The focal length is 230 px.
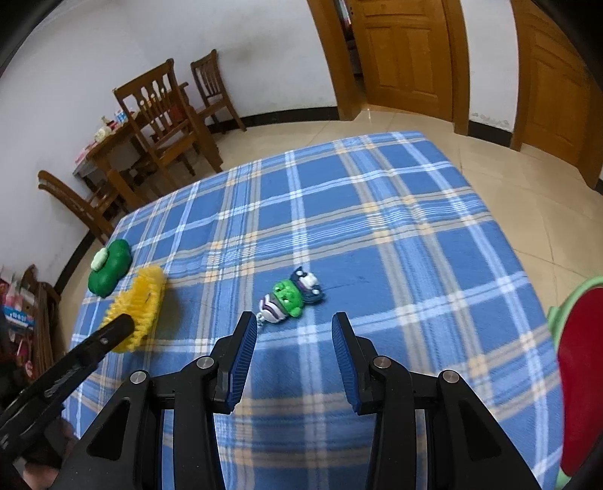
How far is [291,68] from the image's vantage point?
1.345 meters

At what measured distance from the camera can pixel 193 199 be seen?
0.304 m

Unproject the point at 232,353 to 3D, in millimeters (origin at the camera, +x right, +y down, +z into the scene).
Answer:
(-25, 37, 82)

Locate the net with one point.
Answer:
[140, 302]

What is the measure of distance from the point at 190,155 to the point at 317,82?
4.679 ft

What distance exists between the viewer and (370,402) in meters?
0.061

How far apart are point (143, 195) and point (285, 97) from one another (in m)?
1.345

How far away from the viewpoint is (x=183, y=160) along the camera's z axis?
5.177ft

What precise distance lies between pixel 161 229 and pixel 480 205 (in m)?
0.380

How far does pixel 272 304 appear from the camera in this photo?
0.149 m

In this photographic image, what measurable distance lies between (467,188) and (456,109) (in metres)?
1.585

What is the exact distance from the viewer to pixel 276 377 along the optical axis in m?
0.135

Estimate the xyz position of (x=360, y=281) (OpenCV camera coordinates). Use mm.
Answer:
(45, 16, 159)

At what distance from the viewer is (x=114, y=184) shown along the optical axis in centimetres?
97.8

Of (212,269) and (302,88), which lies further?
(302,88)

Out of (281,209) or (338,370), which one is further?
(281,209)

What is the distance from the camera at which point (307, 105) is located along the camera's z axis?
1597 millimetres

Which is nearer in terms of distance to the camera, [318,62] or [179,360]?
[179,360]

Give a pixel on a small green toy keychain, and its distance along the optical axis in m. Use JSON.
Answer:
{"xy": [292, 296], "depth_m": 0.148}
